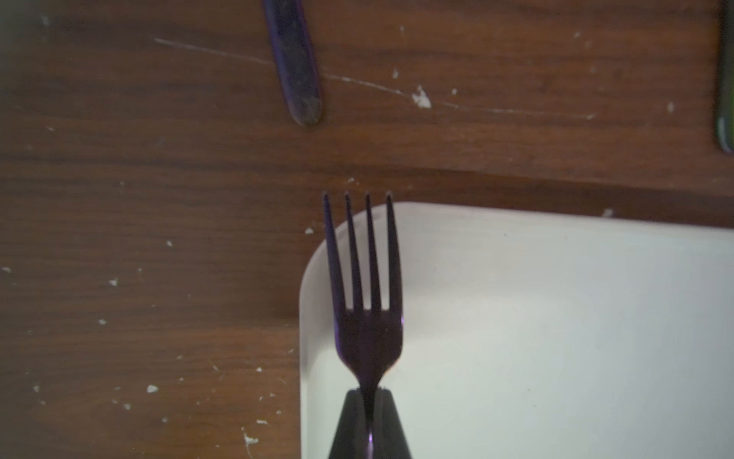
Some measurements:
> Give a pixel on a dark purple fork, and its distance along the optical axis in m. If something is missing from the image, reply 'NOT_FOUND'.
(369, 337), 0.087m
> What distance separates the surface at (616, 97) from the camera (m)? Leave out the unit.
0.094
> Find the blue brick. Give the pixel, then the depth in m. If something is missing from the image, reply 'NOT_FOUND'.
NOT_FOUND
